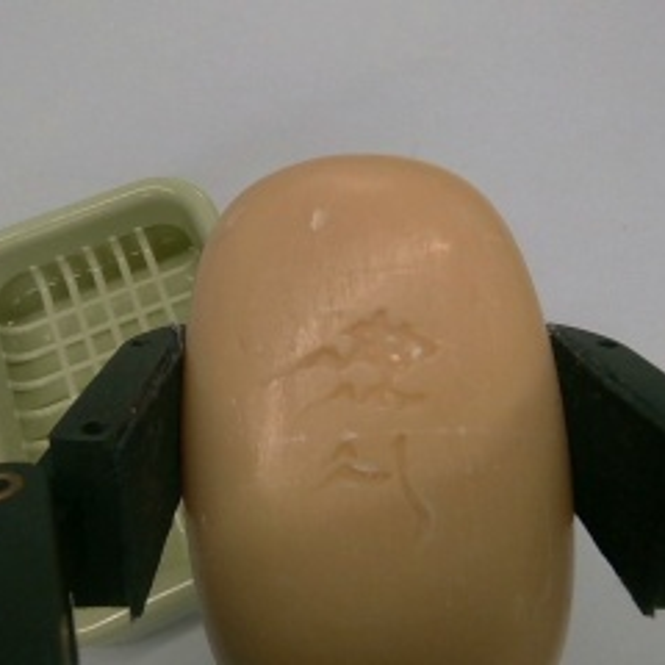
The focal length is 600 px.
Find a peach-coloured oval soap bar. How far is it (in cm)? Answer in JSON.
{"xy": [378, 480], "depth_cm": 7.3}
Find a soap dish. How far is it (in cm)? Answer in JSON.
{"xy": [76, 281], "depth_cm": 19.6}
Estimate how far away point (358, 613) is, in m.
0.071
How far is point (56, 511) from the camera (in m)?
0.065
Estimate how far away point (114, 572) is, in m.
0.070
